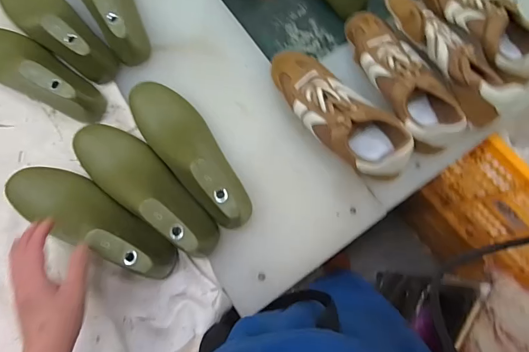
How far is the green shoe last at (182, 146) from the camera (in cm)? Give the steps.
Opposite edges: (136, 84), (248, 220)
True size parallel to the image plane ≈ 24.0 cm
Size in the image = √((248 - 136)² + (220 - 84)²) = 176 px
Focal length ≈ 360 px
Distance = focal length × true size / size in the image = 360 × 24.0 / 176 = 49.1 cm
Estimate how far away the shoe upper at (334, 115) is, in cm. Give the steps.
Opposite edges: (271, 65), (407, 164)
True size parallel to the image plane ≈ 24.2 cm
Size in the image = √((407 - 271)² + (164 - 65)²) = 168 px
Distance = focal length × true size / size in the image = 360 × 24.2 / 168 = 51.9 cm
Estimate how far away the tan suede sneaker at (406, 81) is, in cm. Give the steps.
Opposite edges: (355, 14), (447, 145)
True size parallel to the image plane ≈ 23.8 cm
Size in the image = √((447 - 355)² + (145 - 14)²) = 160 px
Distance = focal length × true size / size in the image = 360 × 23.8 / 160 = 53.5 cm
